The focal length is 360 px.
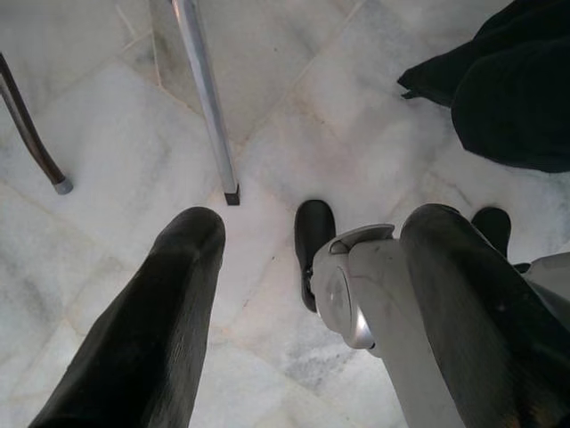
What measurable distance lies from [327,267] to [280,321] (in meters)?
0.320

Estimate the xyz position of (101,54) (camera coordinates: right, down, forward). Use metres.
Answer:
(-0.306, -0.270, 0.587)

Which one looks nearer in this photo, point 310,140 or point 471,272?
point 471,272

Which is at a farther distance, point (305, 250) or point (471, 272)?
point (305, 250)

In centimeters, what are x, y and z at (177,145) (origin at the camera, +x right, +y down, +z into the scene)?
(-18.4, -12.1, 60.7)

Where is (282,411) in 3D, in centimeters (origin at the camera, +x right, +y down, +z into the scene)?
(-0.6, 36.0, 65.9)

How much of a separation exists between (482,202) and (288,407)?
51.1 cm

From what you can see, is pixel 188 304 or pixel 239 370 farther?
pixel 239 370

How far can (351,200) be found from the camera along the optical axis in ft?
2.049

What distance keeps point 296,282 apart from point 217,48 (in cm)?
41.9

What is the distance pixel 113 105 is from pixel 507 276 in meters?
0.656

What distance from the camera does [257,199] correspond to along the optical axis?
620 millimetres

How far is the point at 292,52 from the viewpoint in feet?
1.955

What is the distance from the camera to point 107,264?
0.629 m

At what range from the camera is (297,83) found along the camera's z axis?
1.974 ft

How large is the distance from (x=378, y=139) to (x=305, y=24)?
0.745 ft

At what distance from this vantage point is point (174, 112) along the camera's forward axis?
600 millimetres

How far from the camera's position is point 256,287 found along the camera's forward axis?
2.077 ft

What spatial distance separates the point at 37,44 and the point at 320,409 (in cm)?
80.1

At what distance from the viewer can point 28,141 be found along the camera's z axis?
515 millimetres

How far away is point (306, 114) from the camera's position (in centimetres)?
60.7
